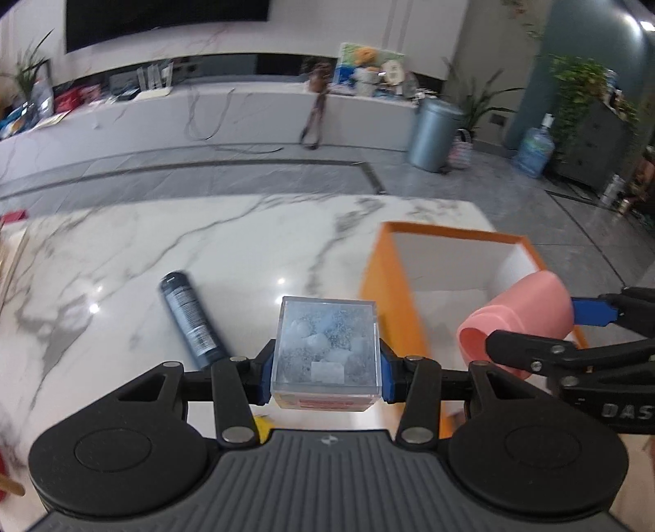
Operator: Distance of the spot at [544, 197] from the lens, in m?
Robot: 1.79
Operator: Report the depth value at the spot at [562, 258]. (in m)
Robot: 1.28
Operator: What distance is the spot at [499, 40] from the camera at, in m?
Robot: 1.39
Operator: depth from camera for the spot at [207, 356]
(in m)
Robot: 0.27
Operator: What's the range from the camera to the spot at [364, 206], in m?
Robot: 0.53
Operator: From the camera's point of view, which is nearer: the spot at [552, 99] or the spot at [589, 260]?
Robot: spot at [589, 260]
Operator: how far apart the spot at [207, 356] and the spot at [544, 197]
(in m)
Robot: 2.37
